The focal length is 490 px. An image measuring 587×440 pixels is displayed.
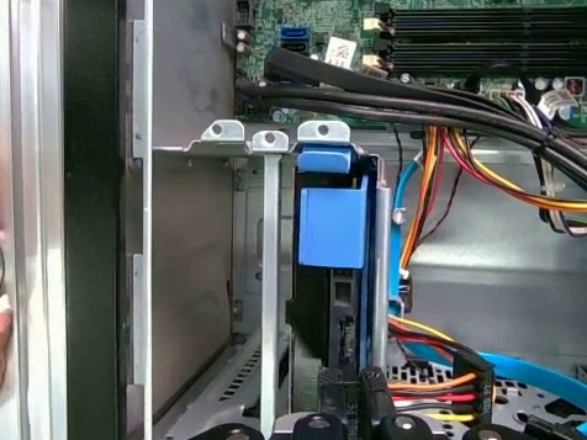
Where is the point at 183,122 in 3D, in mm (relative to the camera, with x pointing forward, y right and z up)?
(246, -55, 49)

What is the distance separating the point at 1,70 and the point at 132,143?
0.268m

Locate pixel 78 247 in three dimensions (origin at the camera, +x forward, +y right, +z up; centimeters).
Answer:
(16.2, -6.9, -0.9)

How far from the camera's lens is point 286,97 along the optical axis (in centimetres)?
24.5

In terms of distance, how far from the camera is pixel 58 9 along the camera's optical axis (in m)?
0.347

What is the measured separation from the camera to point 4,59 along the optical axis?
0.359 m

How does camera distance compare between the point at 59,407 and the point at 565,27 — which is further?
the point at 59,407

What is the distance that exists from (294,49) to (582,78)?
168mm

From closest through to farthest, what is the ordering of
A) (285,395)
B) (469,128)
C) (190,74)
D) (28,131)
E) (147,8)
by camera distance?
(147,8) < (285,395) < (469,128) < (190,74) < (28,131)

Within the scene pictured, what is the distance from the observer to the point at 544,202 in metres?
0.205

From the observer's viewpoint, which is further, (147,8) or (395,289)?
(395,289)

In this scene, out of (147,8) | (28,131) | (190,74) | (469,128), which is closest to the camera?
(147,8)

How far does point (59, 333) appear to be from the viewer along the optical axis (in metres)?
0.373

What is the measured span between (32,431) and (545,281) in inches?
15.12

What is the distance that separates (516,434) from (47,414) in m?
0.374

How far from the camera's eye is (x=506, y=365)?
283 millimetres

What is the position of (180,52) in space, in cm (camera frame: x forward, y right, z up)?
(23.9, -5.5, 8.2)

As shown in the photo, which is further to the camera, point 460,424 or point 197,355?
point 197,355

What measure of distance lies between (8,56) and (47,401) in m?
0.256

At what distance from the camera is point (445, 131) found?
9.08 inches

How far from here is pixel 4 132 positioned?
365 millimetres

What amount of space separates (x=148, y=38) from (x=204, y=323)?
16.8 centimetres

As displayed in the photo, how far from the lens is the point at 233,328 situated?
33.3 cm
